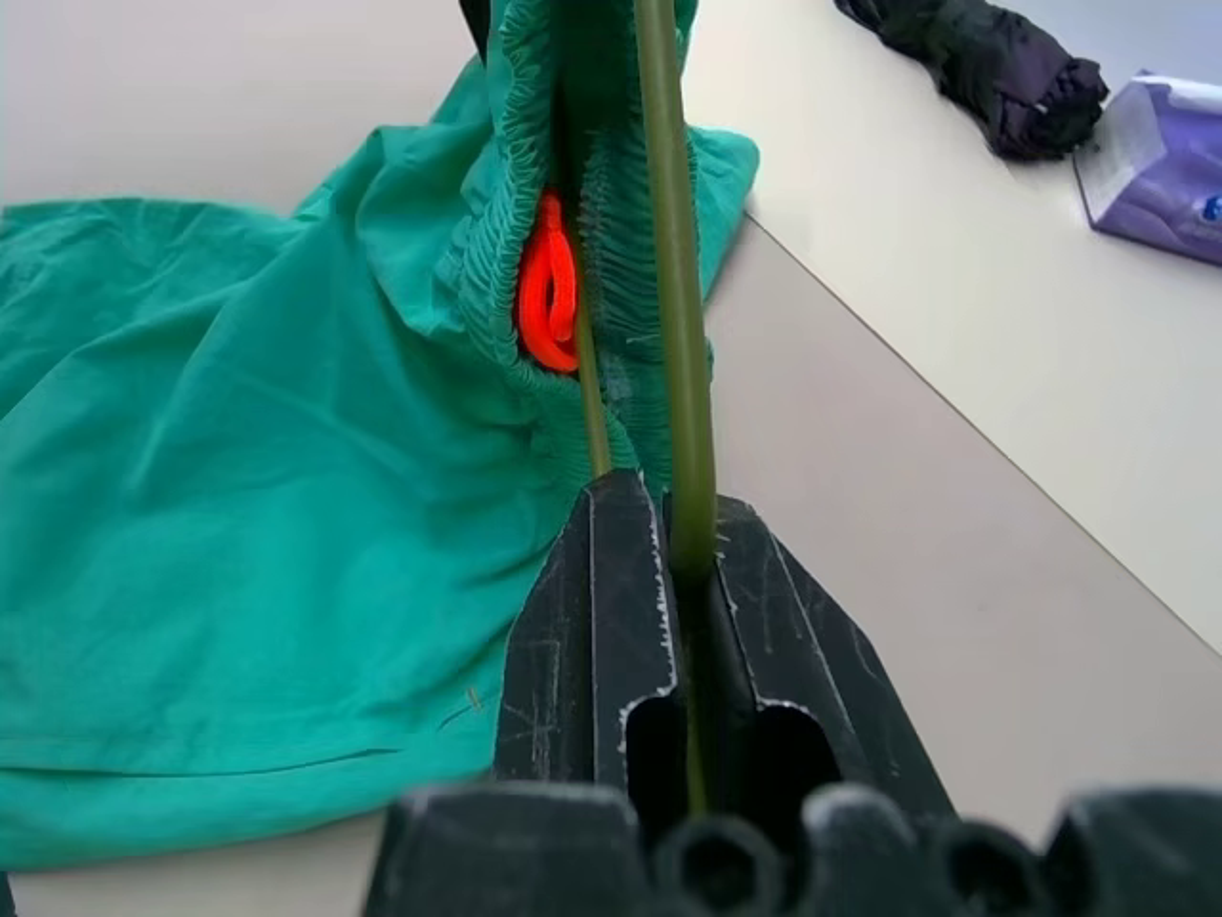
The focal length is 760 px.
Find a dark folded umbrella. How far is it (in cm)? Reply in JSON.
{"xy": [986, 69], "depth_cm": 49.9}
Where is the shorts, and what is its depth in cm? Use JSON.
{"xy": [228, 478], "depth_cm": 24.7}
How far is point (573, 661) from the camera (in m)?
0.06
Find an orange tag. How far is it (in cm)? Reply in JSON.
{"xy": [548, 287], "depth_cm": 13.6}
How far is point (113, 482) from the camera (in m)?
0.24
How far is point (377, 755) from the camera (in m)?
0.21
